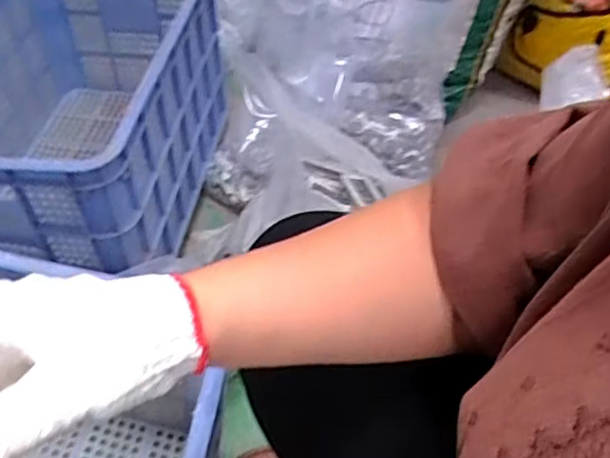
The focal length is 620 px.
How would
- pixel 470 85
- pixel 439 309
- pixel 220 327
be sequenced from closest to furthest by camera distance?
pixel 220 327, pixel 439 309, pixel 470 85

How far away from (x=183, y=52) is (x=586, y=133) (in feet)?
2.046

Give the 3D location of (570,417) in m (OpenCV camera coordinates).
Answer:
(0.088, 0.063, 0.218)

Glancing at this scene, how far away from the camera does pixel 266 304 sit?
31.2 centimetres

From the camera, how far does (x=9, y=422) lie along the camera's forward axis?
0.835 ft

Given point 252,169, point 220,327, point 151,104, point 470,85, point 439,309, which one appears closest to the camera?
point 220,327

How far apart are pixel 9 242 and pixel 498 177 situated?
0.622m

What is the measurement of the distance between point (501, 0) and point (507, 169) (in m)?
0.982

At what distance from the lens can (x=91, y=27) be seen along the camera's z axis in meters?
1.028

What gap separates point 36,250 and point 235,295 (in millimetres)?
538

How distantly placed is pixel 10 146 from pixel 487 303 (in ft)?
2.928

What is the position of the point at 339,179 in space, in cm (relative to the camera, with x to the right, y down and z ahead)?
(4.6, -6.9, 87.7)

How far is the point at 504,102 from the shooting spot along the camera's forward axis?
134.2 cm

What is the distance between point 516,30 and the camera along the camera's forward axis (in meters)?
1.287

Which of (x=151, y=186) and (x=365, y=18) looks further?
(x=365, y=18)

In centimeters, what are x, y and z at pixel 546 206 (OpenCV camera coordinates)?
(11.0, -1.0, 30.1)

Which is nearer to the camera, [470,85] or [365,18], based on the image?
[365,18]

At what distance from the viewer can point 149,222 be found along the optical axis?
2.590ft

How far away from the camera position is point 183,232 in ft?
3.165

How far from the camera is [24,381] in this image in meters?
0.262

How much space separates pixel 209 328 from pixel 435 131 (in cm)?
88.9

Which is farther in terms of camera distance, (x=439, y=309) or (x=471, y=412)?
(x=439, y=309)

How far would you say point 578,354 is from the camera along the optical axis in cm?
23.1
